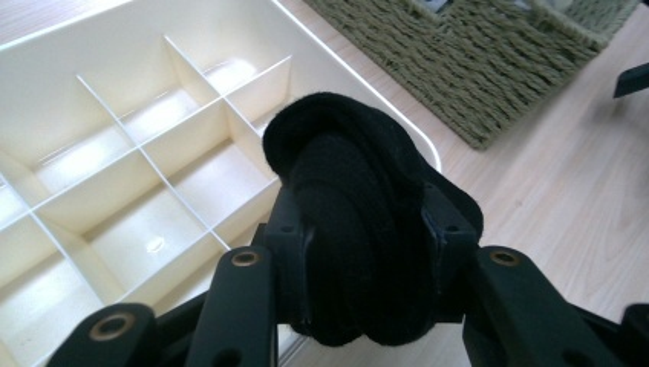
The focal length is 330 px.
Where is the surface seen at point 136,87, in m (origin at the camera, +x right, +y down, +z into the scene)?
(-0.131, -0.067, 0.230)

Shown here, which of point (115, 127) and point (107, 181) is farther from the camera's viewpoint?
point (115, 127)

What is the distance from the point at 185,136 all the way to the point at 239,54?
97mm

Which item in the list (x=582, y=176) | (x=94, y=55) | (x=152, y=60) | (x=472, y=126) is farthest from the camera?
(x=582, y=176)

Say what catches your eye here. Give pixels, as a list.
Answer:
- black sock (348,230)

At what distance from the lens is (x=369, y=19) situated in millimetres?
280

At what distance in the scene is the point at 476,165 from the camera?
28.0 cm

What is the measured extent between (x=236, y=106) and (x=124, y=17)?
7.9 cm

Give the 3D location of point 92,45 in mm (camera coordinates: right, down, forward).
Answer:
(-134, -80, 190)

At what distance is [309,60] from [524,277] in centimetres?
18.8

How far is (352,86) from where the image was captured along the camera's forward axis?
0.664 ft

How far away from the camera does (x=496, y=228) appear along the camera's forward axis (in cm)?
26.0

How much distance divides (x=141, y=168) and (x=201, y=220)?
48 mm

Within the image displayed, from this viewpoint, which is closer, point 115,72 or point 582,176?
point 115,72

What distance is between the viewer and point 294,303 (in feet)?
0.243

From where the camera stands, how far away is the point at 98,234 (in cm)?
20.5

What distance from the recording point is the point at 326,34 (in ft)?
1.012

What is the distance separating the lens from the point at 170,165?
218 millimetres
